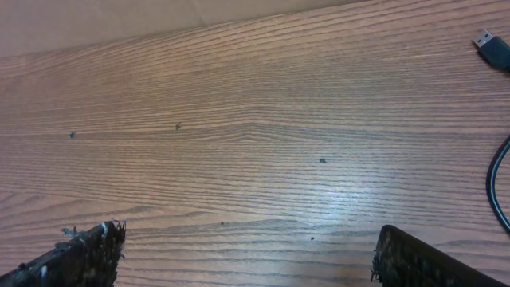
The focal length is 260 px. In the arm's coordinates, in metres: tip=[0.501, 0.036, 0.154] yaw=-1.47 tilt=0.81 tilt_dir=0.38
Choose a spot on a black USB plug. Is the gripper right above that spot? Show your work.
Black USB plug: at (492, 48)
Going straight down, the gripper lands at: (301, 236)
Offset right in the picture ≈ 0.187 m
Offset up in the picture ≈ 0.167 m
Picture right, in the arm's axes = (cos(yaw), sin(yaw)) = (cos(-1.47), sin(-1.47)) = (0.101, -0.995)
Picture up, in the arm's axes = (-sin(yaw), cos(yaw)) = (0.995, 0.101)
Move = offset right × picture right + offset up × picture up = 0.187 × (0.101, -0.995) + 0.167 × (0.995, 0.101) = (0.185, -0.169) m
Target = tip + move = (0.501, 0.036) + (0.185, -0.169) = (0.686, -0.133) m
Distance to move = √(0.185² + (-0.169)²) = 0.251 m
Lined up (within 0.02 m)? 0.251 ≥ 0.02, so no
